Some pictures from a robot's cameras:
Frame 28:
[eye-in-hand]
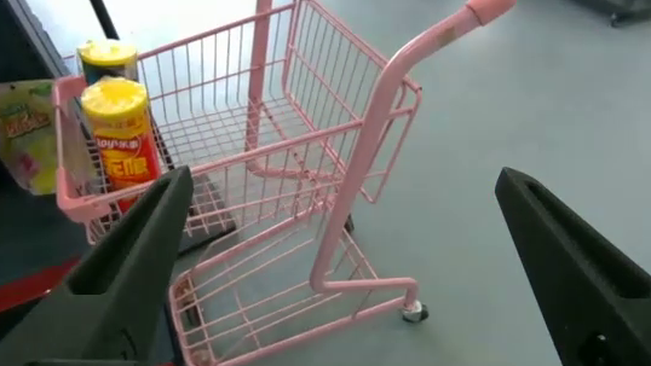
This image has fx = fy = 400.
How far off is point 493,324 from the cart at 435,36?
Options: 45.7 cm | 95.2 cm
95.2 cm
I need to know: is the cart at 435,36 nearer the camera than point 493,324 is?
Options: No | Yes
Yes
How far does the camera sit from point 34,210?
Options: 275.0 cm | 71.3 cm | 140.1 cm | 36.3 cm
71.3 cm
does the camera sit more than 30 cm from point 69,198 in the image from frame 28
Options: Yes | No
Yes
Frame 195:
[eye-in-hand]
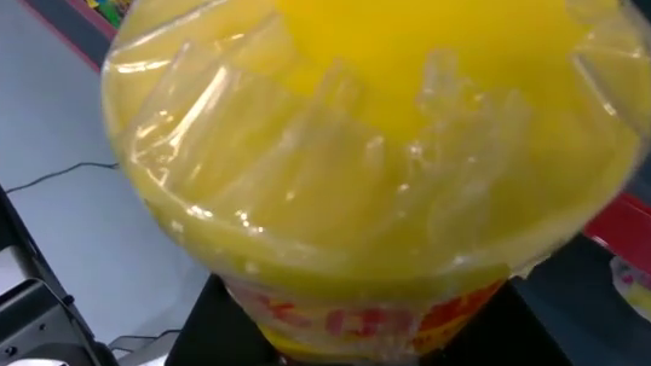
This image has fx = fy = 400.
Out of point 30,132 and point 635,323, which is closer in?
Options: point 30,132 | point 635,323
point 635,323
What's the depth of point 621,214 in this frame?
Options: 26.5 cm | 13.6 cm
26.5 cm
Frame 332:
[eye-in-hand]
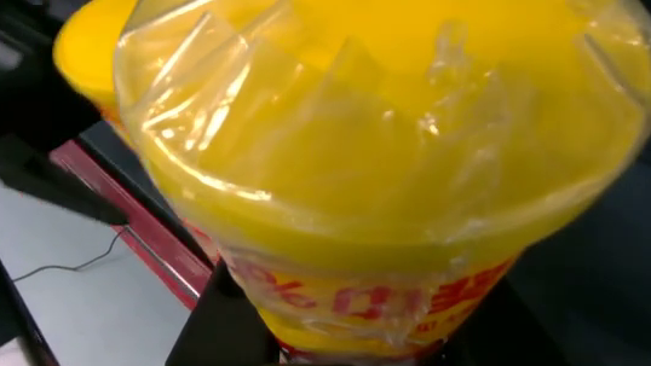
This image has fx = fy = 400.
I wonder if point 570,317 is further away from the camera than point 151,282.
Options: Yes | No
No
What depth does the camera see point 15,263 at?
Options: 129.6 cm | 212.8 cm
129.6 cm
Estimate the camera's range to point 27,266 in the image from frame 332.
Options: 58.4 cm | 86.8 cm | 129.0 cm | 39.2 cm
129.0 cm
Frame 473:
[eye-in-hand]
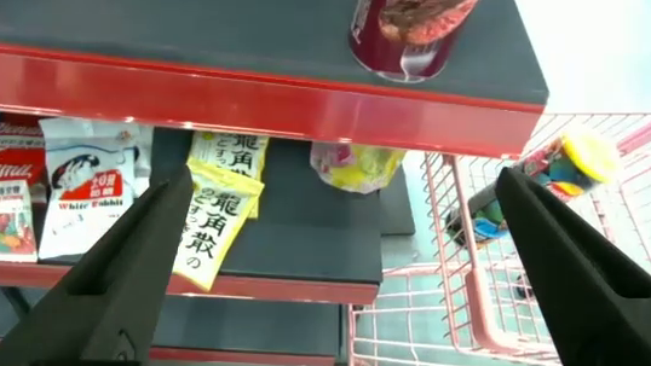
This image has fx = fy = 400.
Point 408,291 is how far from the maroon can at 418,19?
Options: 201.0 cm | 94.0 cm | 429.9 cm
94.0 cm
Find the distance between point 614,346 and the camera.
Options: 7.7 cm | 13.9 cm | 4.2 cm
7.7 cm
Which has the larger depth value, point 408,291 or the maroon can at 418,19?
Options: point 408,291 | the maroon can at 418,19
point 408,291
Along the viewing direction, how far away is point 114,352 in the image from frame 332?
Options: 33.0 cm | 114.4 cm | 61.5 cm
114.4 cm
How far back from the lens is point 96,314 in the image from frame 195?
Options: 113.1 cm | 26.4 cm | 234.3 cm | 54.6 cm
113.1 cm
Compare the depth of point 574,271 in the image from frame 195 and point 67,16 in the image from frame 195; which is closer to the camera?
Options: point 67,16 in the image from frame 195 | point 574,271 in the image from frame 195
point 574,271 in the image from frame 195
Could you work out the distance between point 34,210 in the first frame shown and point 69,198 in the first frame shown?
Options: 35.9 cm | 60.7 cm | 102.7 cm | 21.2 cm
35.9 cm
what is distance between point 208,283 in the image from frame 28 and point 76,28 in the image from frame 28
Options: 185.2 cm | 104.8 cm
185.2 cm
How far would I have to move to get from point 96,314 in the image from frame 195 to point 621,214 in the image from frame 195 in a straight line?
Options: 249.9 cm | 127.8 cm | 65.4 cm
127.8 cm
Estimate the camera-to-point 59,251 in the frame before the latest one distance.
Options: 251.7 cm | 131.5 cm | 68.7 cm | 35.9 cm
131.5 cm
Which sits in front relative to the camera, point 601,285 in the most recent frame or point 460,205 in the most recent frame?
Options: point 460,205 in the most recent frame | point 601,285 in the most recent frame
point 601,285 in the most recent frame
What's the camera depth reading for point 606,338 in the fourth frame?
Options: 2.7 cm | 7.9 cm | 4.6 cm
7.9 cm
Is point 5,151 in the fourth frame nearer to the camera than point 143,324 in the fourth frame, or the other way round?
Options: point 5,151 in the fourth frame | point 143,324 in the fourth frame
point 143,324 in the fourth frame
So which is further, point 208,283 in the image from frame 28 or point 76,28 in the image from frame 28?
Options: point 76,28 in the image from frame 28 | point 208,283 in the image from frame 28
point 76,28 in the image from frame 28
